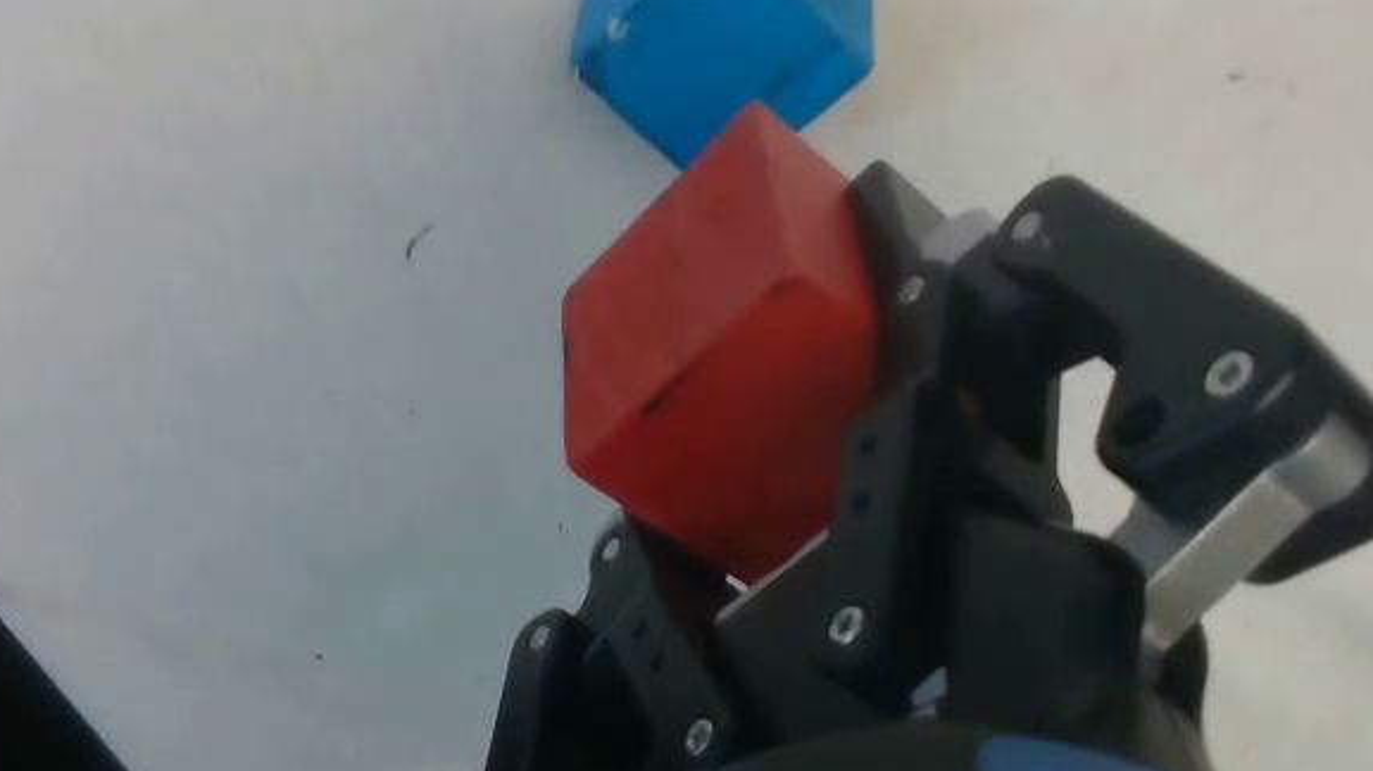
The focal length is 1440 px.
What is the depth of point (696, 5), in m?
0.314
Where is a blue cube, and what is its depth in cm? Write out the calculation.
Position in the image: (693, 32)
Endpoints: (572, 54), (872, 54)
Span in pixels = 872 - 572 = 300 px
Real span ~ 6.7 cm
Depth = focal length * real span / span in pixels = 1440 * 6.7 / 300 = 32.2 cm
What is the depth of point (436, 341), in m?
0.456
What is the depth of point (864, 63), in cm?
32.1
